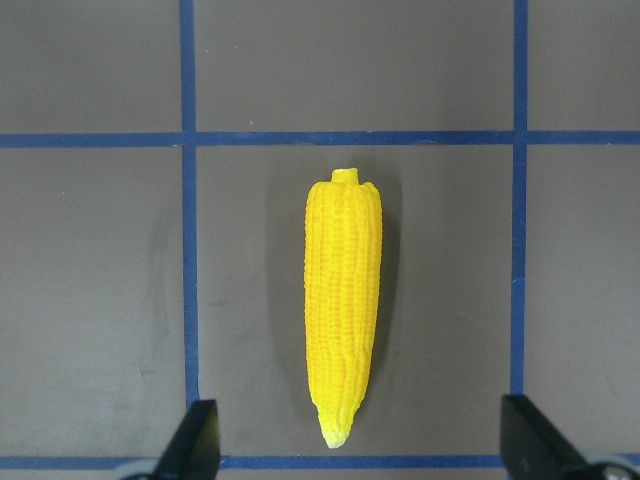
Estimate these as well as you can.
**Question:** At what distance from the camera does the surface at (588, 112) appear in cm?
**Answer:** 32.6 centimetres

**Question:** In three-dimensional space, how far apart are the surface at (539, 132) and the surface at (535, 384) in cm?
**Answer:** 18.2 centimetres

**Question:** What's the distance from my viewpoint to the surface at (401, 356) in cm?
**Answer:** 33.7 centimetres

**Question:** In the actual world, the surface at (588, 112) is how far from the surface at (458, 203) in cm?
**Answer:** 11.1 centimetres

